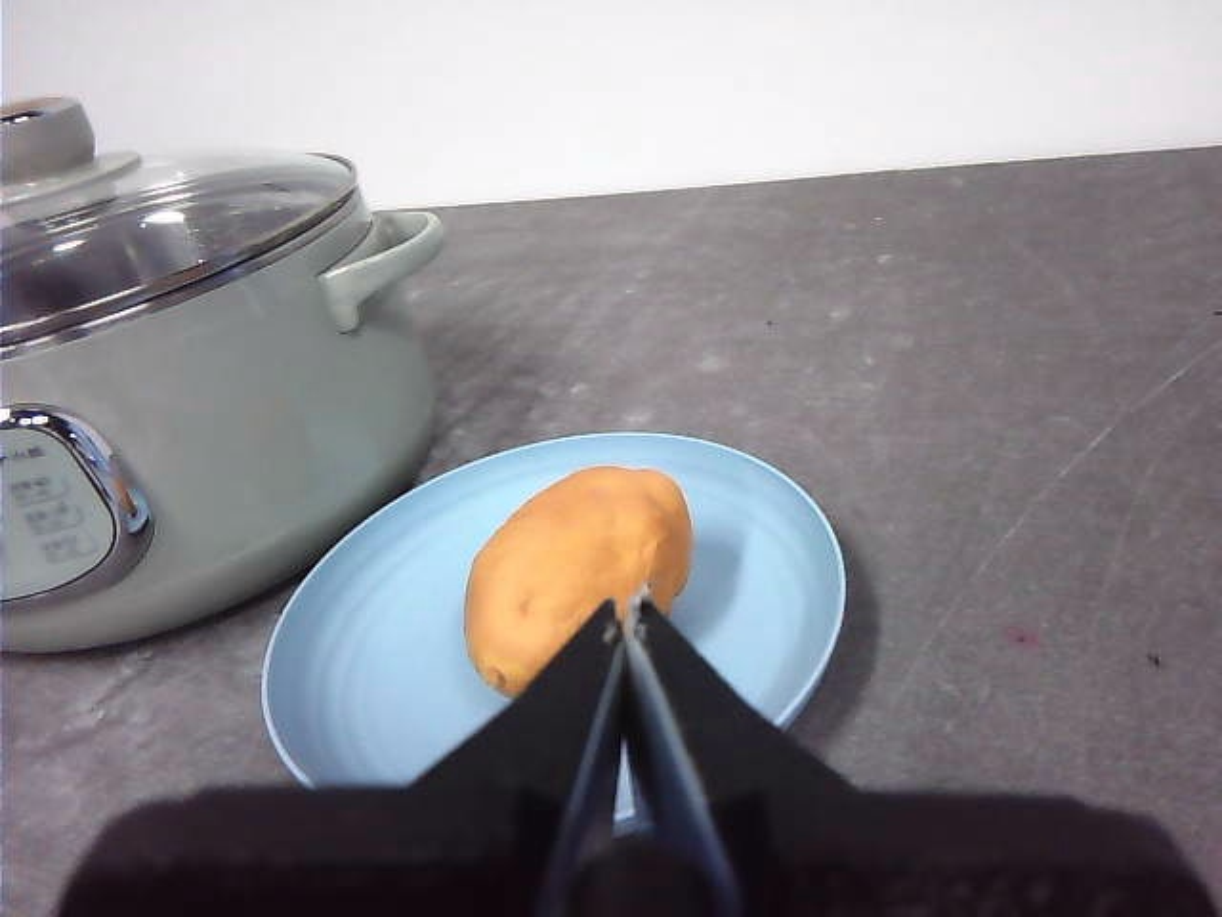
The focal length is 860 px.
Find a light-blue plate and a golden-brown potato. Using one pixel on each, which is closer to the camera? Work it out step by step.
Light-blue plate: pixel (764, 554), depth ≈ 32.4 cm
Golden-brown potato: pixel (575, 575), depth ≈ 26.3 cm
Comparison: 26.3 < 32.4
Answer: golden-brown potato
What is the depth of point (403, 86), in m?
0.819
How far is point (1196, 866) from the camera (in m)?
0.210
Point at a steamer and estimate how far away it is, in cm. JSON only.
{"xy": [212, 440], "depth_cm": 31.1}
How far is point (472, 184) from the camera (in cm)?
85.6
